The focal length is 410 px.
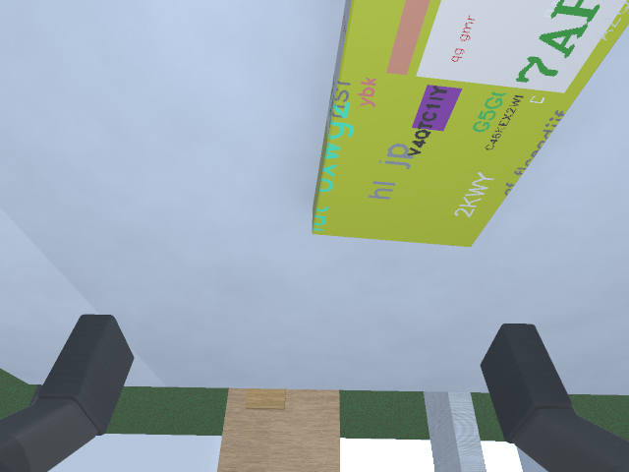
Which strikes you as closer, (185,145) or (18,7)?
(18,7)

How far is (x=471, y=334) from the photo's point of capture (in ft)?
1.25

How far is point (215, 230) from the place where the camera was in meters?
0.26

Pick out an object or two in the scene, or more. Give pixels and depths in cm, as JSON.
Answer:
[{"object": "box", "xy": [448, 109], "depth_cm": 16.2}]

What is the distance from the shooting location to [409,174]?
19.0 cm

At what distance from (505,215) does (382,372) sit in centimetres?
27.9

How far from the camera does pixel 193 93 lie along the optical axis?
0.599 feet

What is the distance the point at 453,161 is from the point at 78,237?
9.40 inches

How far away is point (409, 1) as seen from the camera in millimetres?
130

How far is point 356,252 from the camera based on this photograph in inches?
10.94

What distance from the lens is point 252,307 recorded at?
34.5 centimetres

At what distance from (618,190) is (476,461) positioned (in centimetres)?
194.3

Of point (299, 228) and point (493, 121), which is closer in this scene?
point (493, 121)

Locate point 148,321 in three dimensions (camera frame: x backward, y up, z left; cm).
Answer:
(-37.0, -7.7, 15.0)

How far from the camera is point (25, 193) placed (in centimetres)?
23.7

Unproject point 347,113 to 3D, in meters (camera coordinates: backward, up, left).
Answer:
(-0.164, 0.049, -0.013)

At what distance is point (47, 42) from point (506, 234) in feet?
0.85

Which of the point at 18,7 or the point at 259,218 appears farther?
the point at 259,218
